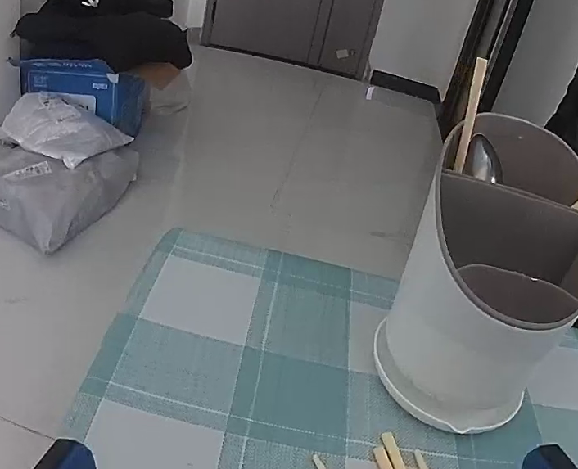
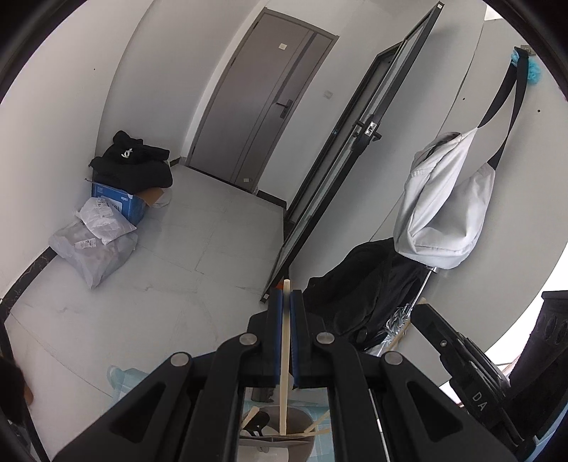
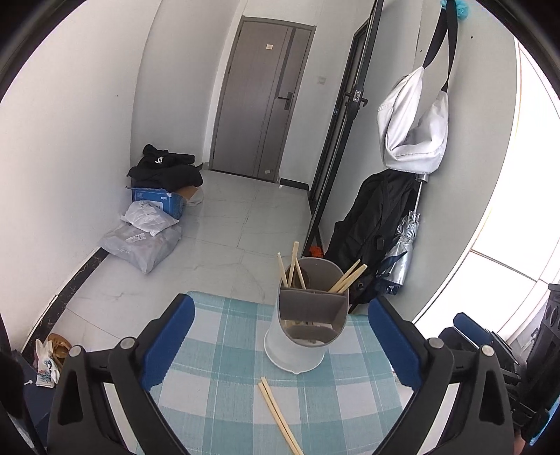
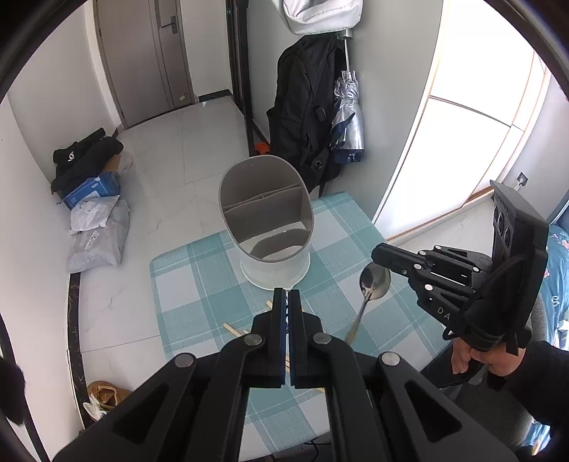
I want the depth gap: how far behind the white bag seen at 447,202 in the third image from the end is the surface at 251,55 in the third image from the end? 121.2 cm
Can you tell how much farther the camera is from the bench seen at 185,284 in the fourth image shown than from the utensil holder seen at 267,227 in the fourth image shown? 5.2 cm
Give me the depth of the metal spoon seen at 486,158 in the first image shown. 29.4 cm
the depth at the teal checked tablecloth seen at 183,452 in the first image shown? 25.0 cm
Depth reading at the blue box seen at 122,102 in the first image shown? 124.8 cm
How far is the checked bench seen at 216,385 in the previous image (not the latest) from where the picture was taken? 27.5 cm
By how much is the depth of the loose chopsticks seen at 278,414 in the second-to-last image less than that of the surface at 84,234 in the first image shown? 80.2 cm
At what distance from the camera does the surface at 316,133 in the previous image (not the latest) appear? 217.8 cm
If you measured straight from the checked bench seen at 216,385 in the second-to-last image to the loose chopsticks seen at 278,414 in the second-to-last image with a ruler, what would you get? 10.8 cm
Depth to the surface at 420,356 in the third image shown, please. 5.9 cm
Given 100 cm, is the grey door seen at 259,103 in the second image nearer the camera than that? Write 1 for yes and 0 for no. 0
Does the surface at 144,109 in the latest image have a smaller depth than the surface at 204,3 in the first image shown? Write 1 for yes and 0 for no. 1
